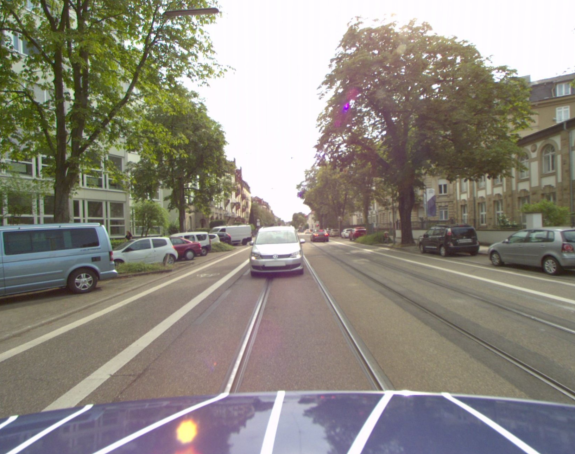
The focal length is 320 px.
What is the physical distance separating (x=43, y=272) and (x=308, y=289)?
6.86 meters

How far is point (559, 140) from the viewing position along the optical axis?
2249 centimetres

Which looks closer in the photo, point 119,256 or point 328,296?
point 328,296

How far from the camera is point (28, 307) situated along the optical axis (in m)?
7.93

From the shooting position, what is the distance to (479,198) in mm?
31856

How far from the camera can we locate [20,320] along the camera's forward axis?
6539 mm

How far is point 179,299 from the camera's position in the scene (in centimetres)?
809

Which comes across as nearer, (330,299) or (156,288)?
(330,299)

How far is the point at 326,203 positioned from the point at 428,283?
4626 cm

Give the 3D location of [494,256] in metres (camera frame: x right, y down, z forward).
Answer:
(7.87, 1.12, 12.33)

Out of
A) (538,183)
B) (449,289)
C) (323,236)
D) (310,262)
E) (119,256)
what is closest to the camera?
(449,289)

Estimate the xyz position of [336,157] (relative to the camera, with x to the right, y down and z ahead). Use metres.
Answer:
(4.21, -6.01, 27.71)

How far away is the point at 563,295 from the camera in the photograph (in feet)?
24.6

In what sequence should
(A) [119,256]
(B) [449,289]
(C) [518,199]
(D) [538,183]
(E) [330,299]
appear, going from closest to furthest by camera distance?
(E) [330,299] → (B) [449,289] → (A) [119,256] → (D) [538,183] → (C) [518,199]

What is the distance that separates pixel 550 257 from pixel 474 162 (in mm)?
10668

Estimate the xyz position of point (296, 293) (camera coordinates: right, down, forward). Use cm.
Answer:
(23, 172, 835)

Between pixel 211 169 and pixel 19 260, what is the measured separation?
16636mm

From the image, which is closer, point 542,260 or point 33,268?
point 33,268

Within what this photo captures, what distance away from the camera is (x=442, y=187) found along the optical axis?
2024 inches

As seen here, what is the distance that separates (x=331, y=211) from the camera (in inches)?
2423

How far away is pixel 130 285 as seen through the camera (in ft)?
34.2

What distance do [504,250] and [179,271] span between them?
41.3 ft

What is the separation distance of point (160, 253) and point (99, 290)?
5243 mm
